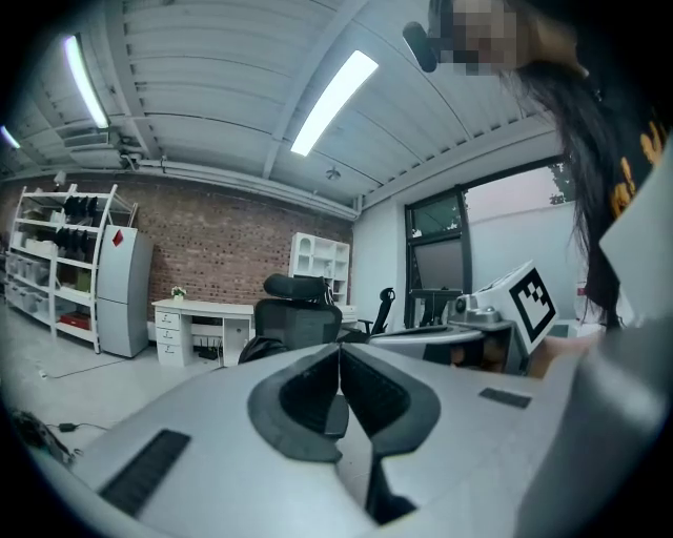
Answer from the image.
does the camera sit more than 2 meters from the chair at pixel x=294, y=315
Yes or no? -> no
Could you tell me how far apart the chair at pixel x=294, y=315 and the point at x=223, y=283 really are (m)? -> around 1.75 meters
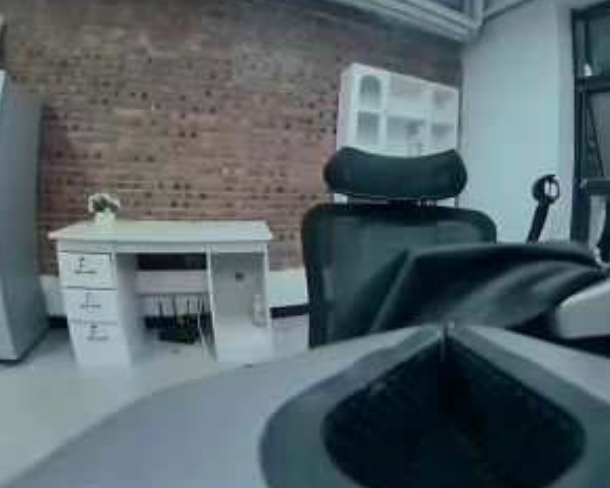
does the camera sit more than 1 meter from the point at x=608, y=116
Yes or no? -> yes
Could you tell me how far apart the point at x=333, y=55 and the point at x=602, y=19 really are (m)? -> around 2.15 meters
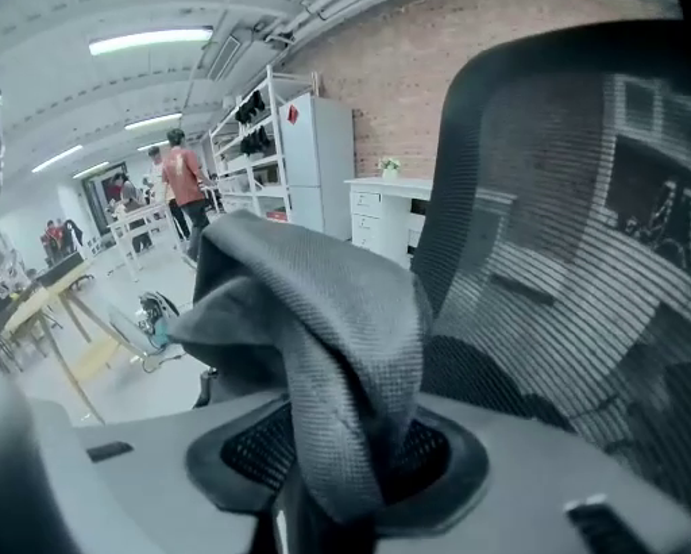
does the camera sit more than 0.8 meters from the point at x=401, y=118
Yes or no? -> yes
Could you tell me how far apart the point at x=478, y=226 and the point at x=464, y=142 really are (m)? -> around 0.09 meters
